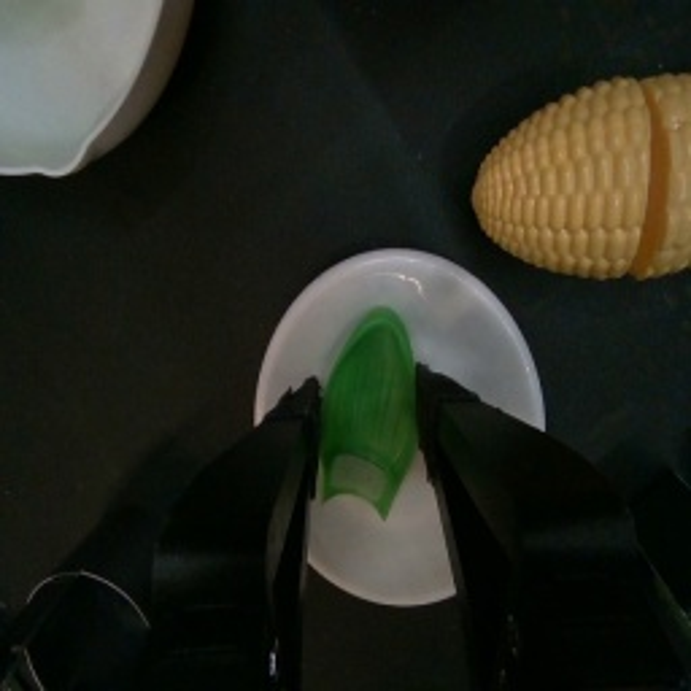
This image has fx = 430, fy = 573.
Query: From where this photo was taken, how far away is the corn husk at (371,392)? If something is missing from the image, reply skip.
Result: 0.137 metres
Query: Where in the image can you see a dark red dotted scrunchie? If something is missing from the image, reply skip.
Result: skip
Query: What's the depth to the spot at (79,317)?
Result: 0.169 metres
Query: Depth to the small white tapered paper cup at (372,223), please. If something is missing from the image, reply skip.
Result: skip
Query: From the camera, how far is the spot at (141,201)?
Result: 0.158 metres
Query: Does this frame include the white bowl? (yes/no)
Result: yes
